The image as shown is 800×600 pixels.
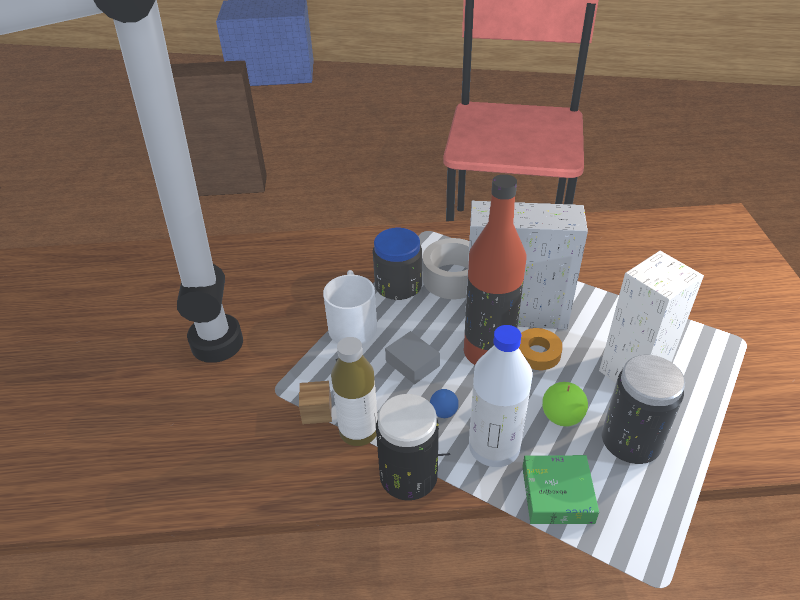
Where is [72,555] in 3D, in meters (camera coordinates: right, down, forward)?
(-0.815, 0.635, 1.668)

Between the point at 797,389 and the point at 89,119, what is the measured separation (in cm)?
336.4

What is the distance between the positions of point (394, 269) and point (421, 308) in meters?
0.084

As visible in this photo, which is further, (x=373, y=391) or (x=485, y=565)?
(x=485, y=565)

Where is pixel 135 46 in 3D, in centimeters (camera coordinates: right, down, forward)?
(-27.7, -26.5, 70.1)

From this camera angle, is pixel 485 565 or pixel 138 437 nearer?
pixel 138 437

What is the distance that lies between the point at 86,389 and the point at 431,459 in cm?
53.5

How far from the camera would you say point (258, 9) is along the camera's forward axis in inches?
135.39

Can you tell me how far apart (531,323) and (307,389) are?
36.5 cm

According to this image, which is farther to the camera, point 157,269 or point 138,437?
point 157,269

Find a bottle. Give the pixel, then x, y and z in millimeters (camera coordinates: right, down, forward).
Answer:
(494, 273), at (122, -34, 866)

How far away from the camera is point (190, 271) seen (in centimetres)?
90.9

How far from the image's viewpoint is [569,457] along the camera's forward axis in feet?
2.766

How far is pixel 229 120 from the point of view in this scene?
2598 millimetres

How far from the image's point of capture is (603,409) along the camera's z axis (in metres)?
0.931

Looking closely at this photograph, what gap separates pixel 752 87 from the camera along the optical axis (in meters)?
3.428

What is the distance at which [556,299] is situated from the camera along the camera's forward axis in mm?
1005

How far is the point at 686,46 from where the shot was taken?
3395 millimetres
